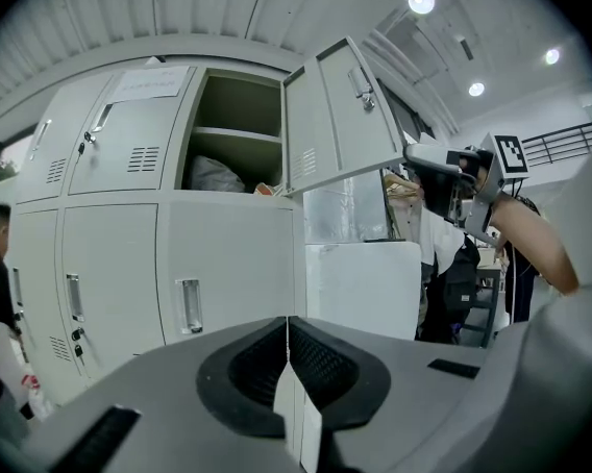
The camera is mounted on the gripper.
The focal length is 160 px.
(1) In this picture, how far from the camera is the point at (185, 293)? (Unit: centimetres)
Solution: It's roughly 25.5 cm from the lens.
(2) i need the depth for the open door seen at (334, 119)
(Unit: centimetres)
Solution: Around 29.1 cm.
(3) The point at (331, 246) closer than 80 cm to the lens?
Solution: yes
(4) By how much does the camera's distance to the point at (413, 213) exceed its distance to the point at (214, 235)? (Unit: centimetres)
Solution: Depth difference is 76.7 cm.
